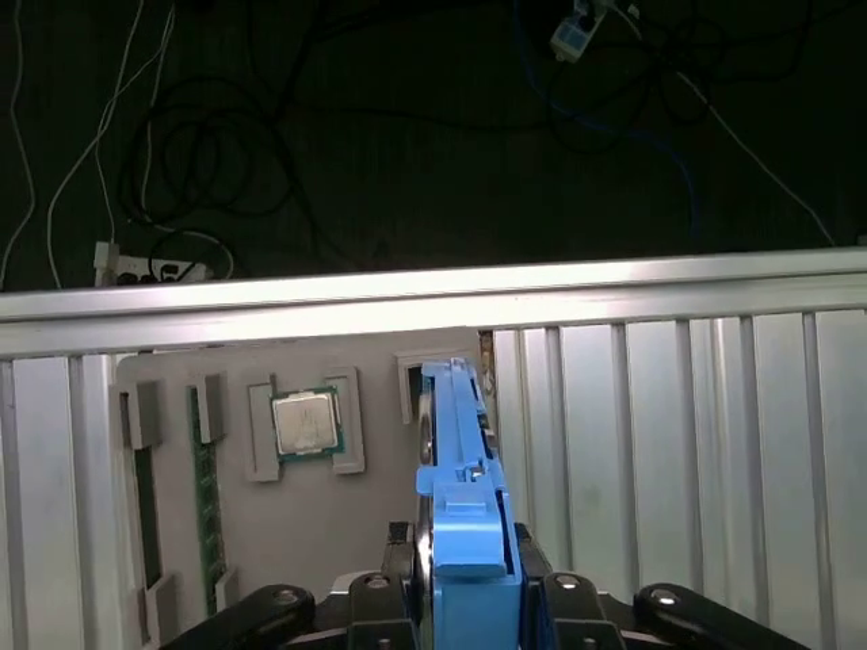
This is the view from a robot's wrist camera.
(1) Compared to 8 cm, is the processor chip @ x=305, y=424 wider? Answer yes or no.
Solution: no
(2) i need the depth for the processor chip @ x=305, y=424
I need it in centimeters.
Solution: approximately 29.8 cm
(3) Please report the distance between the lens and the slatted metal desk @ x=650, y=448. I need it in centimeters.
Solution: approximately 32.2 cm
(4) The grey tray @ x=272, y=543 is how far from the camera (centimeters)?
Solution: approximately 30.3 cm
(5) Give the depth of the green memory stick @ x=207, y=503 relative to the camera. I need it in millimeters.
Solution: approximately 295 mm
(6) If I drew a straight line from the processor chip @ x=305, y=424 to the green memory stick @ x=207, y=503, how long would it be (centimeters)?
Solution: approximately 6.9 cm
